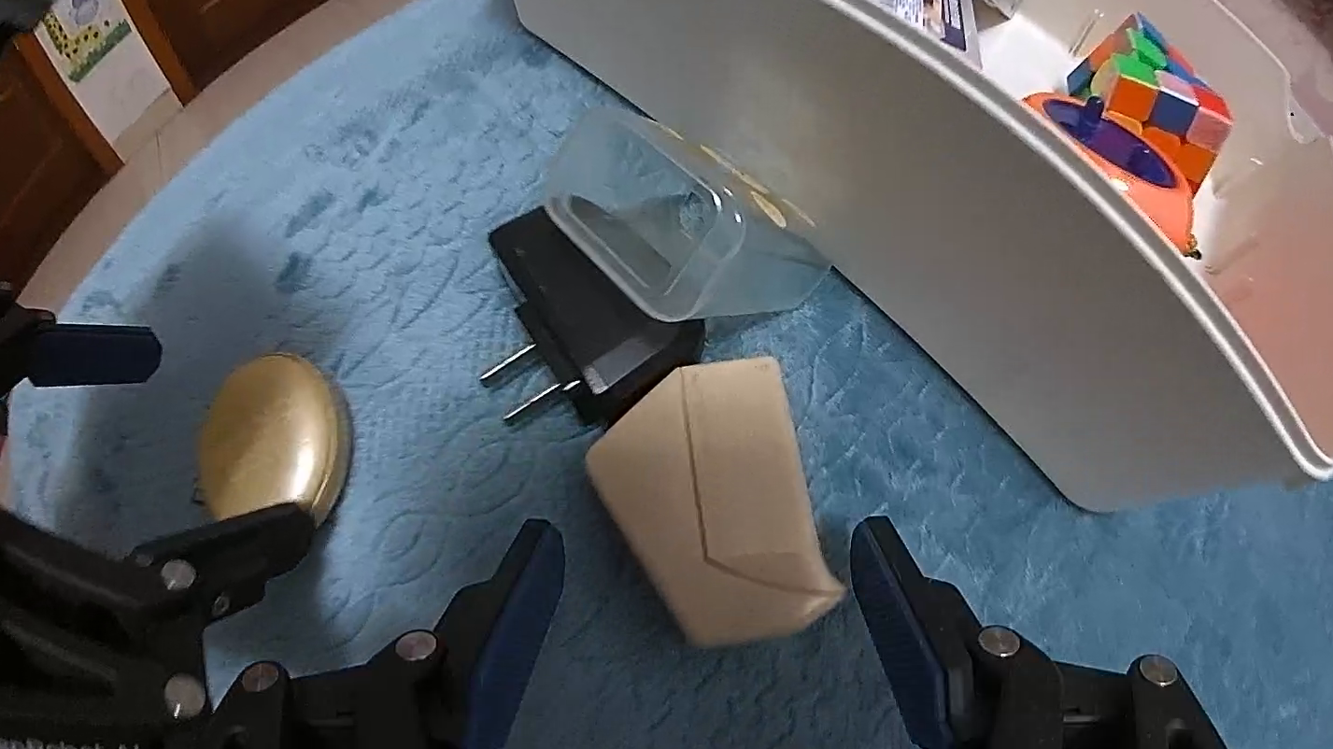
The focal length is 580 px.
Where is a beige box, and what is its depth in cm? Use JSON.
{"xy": [714, 515], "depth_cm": 10.5}
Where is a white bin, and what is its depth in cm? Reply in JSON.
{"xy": [932, 204], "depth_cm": 11.4}
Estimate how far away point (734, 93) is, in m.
0.14
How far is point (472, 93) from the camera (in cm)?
18.5
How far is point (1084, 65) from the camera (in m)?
0.18
